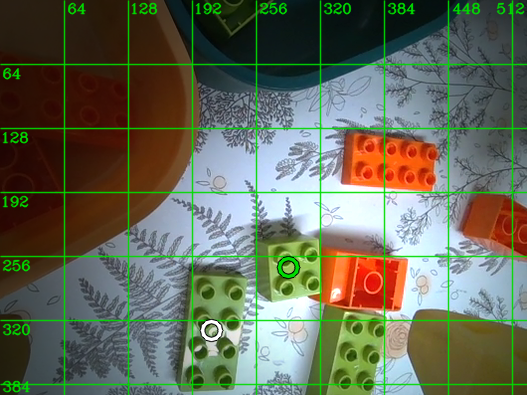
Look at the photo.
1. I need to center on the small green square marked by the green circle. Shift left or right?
right
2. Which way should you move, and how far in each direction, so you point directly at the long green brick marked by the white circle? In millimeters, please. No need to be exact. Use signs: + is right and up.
[-3, -90]
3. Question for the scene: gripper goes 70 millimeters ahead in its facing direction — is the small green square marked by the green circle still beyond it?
yes
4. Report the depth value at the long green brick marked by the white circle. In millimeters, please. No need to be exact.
210
